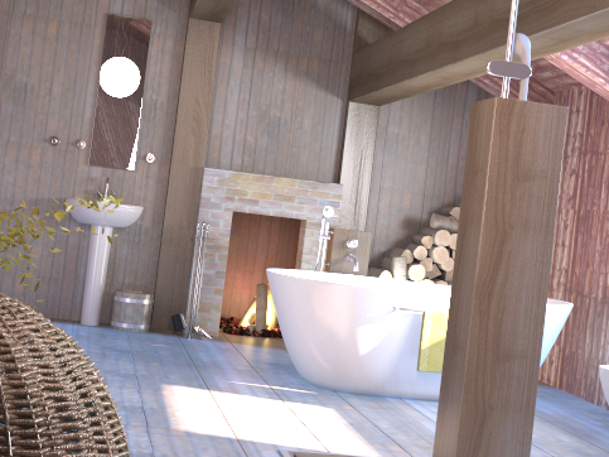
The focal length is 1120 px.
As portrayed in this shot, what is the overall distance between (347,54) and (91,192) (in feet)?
7.69

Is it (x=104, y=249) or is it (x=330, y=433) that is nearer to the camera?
(x=330, y=433)

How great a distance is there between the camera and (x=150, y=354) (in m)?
7.40

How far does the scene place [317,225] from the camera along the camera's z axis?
352 inches

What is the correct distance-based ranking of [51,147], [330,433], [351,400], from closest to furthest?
[330,433] → [351,400] → [51,147]

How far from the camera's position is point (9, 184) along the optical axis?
8.69m

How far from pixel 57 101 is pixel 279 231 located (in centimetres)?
251

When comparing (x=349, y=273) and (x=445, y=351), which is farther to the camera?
(x=349, y=273)

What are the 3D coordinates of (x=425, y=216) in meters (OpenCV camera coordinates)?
(1.01, -0.10, 9.31)

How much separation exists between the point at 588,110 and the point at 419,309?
249 centimetres

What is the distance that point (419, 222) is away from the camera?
930 centimetres

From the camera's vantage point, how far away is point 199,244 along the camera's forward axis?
860 centimetres

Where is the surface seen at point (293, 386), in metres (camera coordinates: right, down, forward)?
(-0.07, 0.94, 6.69)

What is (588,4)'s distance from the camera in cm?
462

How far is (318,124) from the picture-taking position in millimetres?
9116

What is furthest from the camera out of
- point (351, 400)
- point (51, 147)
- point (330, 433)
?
point (51, 147)

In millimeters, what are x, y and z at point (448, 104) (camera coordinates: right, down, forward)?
(1207, -1043, 9317)

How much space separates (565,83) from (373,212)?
1.91 meters

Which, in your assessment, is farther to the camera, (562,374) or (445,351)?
(562,374)

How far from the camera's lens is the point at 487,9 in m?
5.90

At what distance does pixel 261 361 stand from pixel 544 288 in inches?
163

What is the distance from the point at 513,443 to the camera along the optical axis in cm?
372

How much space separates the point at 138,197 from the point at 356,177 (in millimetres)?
1758
